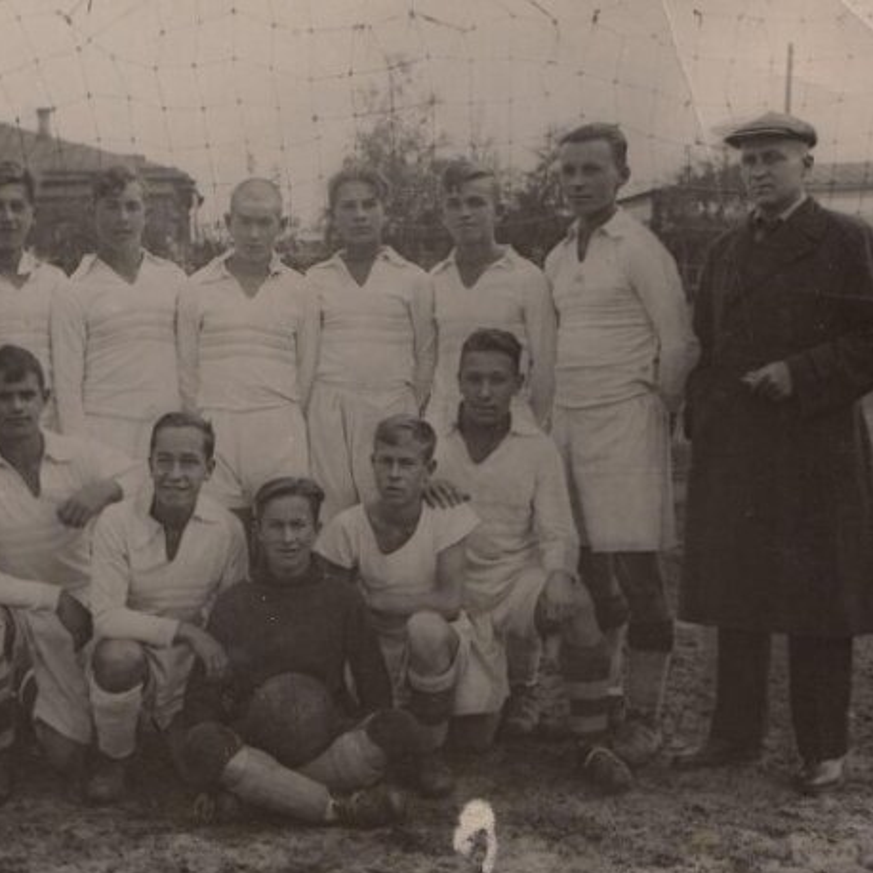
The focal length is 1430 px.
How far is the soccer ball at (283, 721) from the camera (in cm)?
350.8
